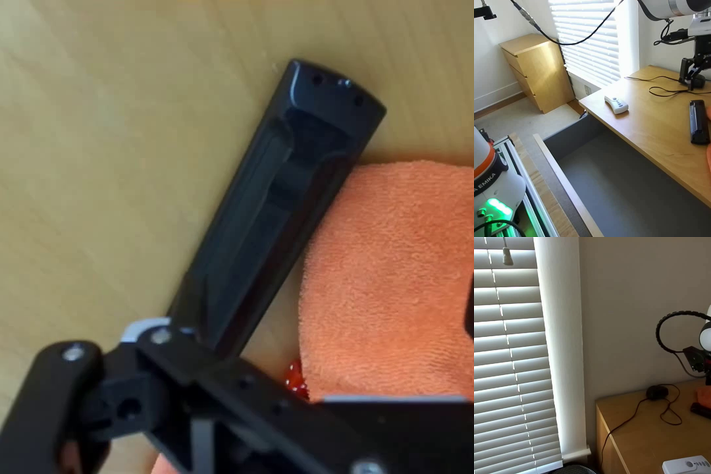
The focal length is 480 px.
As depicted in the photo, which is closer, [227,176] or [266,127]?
[266,127]

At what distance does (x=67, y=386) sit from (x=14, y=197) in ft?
0.583

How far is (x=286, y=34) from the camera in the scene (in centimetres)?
21.5

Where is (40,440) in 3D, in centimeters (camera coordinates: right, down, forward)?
(-3.3, 3.5, 8.3)

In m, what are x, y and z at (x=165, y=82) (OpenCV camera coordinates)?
(-0.033, -0.071, 0.222)

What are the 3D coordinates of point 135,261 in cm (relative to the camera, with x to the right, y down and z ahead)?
(-5.6, 1.4, 26.7)

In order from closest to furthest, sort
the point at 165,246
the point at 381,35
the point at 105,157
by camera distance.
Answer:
1. the point at 381,35
2. the point at 105,157
3. the point at 165,246

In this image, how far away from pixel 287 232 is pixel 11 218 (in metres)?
0.143

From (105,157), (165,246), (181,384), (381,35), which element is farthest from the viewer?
(165,246)

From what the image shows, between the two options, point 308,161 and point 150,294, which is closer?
point 308,161

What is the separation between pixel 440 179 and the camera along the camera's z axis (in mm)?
223

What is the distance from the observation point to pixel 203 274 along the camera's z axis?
0.848 feet

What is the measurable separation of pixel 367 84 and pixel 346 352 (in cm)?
12.9

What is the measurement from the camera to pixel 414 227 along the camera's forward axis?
22.9cm

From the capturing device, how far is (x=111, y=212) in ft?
0.828

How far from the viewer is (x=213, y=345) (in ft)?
0.890

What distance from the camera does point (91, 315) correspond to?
283 mm

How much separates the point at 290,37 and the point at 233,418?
180mm

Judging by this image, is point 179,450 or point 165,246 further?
point 165,246

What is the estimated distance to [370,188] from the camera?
0.231 meters

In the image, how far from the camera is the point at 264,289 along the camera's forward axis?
0.255 m

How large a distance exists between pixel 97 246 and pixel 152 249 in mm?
29

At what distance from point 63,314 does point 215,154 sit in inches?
5.19
